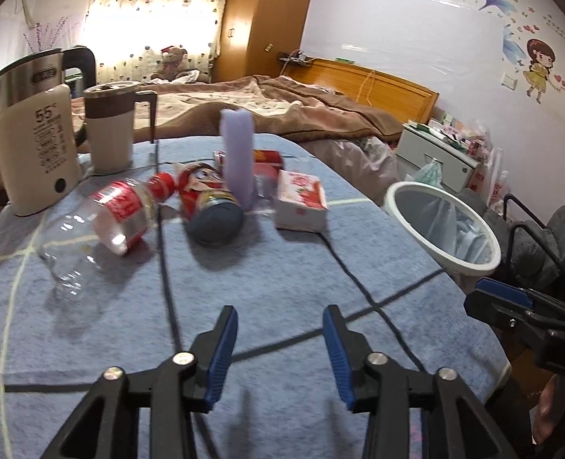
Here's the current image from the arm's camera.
Please tell me the depth of the point at <443, 149> as seen from the camera.
Answer: around 86.8 cm
Tell me how far into the scene the point at <326, 294> sits, measured from the camera.
Answer: around 20.1 cm
The point at <413, 132> or the point at <279, 47>, farther from camera?
Answer: the point at <279, 47>
How far back from the lens is the point at <465, 377>?
Answer: around 14.3 cm
Depth-wise, which is further back, the point at <166, 273> or the point at <318, 229>?
Answer: the point at <318, 229>
How far is the point at <326, 294> located from the point at <279, 47>?
Answer: around 241.5 cm
